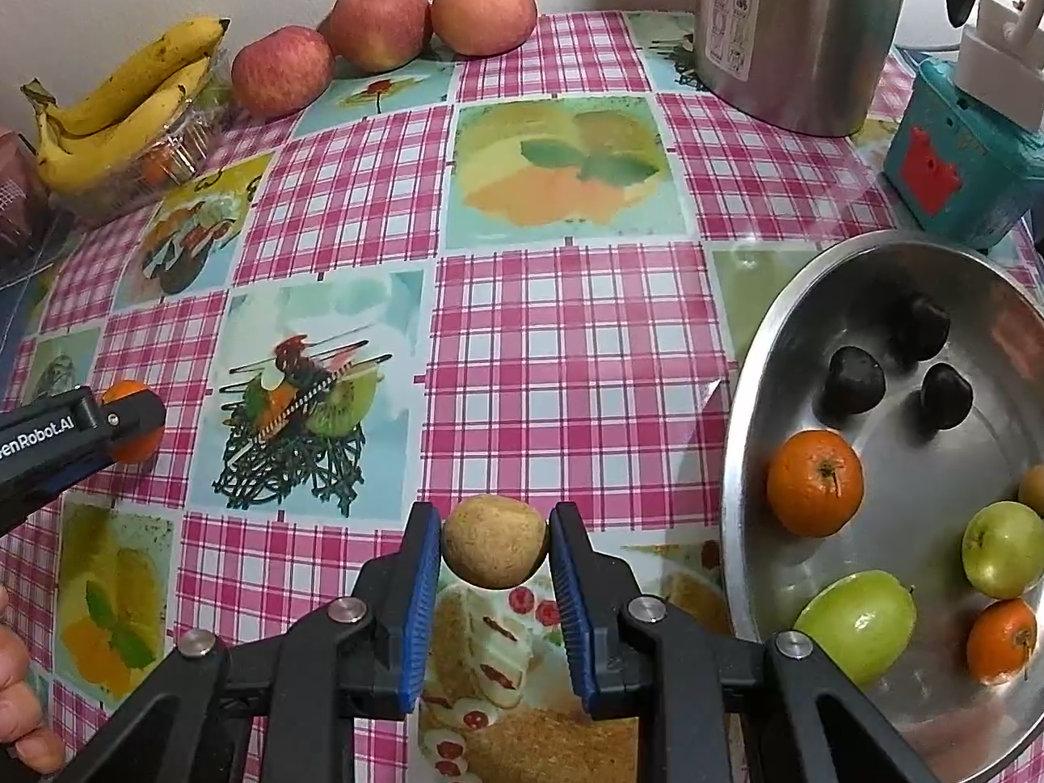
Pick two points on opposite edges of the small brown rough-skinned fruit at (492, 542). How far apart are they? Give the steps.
True size ≈ 2.3 cm
Edges: (489, 589), (497, 495)
Size in the image = √((497 - 489)² + (589 - 495)²) = 94 px
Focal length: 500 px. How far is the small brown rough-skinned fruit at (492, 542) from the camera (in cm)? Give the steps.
Depth = focal length × true size / size in the image = 500 × 2.3 / 94 = 12.2 cm
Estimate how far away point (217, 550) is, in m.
0.194
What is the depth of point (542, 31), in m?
0.302
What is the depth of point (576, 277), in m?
0.210
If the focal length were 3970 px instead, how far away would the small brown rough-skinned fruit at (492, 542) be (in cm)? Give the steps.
Depth = focal length × true size / size in the image = 3970 × 2.3 / 94 = 97.1 cm
